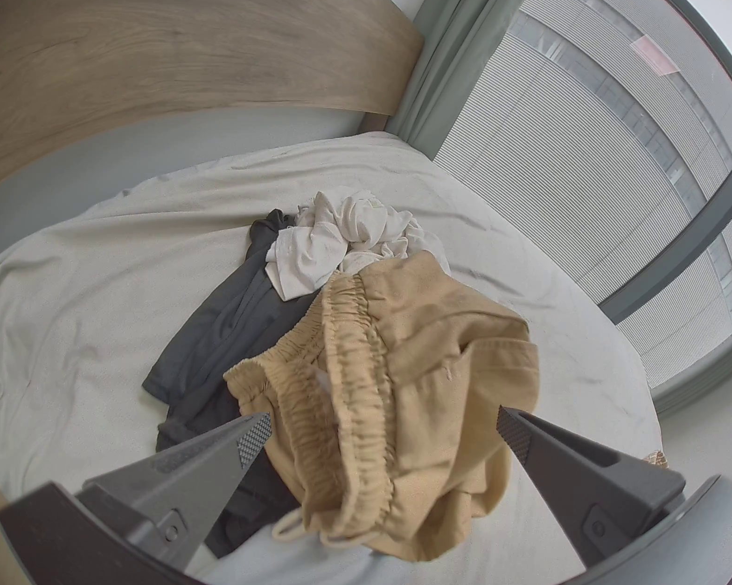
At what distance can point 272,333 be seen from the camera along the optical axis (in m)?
0.219

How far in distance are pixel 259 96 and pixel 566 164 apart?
4.209ft

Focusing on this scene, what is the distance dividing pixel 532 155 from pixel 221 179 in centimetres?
127.4

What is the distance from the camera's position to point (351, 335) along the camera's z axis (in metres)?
0.126

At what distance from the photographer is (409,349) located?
0.379 feet

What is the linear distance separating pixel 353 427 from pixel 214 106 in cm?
54.7

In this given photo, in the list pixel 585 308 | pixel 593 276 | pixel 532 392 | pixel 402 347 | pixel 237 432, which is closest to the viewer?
pixel 237 432

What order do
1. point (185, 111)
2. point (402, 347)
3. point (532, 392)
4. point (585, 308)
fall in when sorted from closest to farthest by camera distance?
point (402, 347) → point (532, 392) → point (185, 111) → point (585, 308)

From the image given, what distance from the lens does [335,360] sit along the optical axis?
4.65 inches

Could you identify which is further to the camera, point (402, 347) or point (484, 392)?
point (484, 392)

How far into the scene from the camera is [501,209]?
1120 mm

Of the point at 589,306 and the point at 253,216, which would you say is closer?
the point at 253,216

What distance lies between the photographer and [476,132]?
97.9cm

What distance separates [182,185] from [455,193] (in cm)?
86.0

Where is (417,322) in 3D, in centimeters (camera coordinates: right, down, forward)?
(2.8, 1.7, 12.9)

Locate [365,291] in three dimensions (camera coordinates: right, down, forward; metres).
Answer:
(-0.001, -0.001, 0.157)

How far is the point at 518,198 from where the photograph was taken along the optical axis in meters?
1.052

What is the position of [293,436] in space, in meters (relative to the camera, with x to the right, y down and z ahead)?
(-0.047, 0.092, 0.137)

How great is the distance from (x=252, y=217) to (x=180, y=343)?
21.9 cm

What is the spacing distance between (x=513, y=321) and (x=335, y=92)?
2.551 feet

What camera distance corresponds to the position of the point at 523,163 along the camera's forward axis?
953 mm

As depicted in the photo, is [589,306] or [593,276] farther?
[593,276]

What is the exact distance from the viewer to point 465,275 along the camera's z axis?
49.3 cm
